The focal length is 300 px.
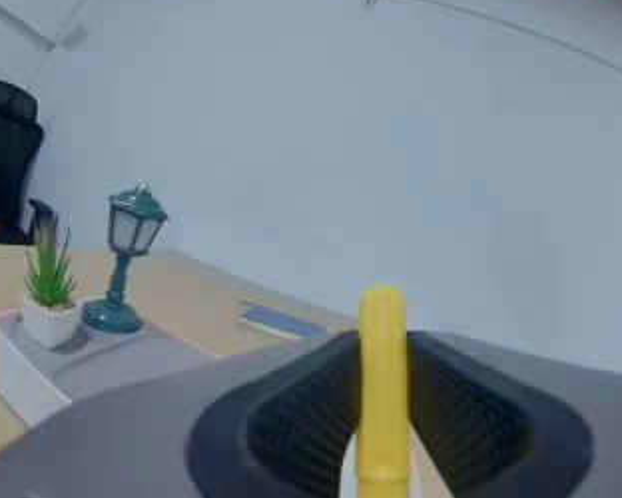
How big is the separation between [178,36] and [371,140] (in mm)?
1153

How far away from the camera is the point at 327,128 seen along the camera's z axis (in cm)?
110.5

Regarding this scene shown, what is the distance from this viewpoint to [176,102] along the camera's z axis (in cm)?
126.7

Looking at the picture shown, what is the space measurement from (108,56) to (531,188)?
223.8 cm

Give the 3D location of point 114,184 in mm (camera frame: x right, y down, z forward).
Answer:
(-955, -269, 1357)

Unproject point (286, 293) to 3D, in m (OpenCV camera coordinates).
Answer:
(-0.095, 0.169, 1.166)

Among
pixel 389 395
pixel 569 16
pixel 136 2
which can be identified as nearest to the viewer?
pixel 389 395

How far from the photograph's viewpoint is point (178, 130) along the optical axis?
1.265 m

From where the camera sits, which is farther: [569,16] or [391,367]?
[569,16]

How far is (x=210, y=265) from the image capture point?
1207 mm

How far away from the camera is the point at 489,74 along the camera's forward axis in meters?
0.936

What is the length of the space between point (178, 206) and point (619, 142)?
194.1 centimetres

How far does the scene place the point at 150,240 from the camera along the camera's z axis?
39.0cm

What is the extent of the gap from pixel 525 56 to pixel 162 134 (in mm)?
1674

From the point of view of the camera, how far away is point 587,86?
823 mm

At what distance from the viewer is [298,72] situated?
1.127 m

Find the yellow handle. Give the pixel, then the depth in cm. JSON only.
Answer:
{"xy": [381, 417], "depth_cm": 10.3}

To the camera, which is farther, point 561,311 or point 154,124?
point 154,124
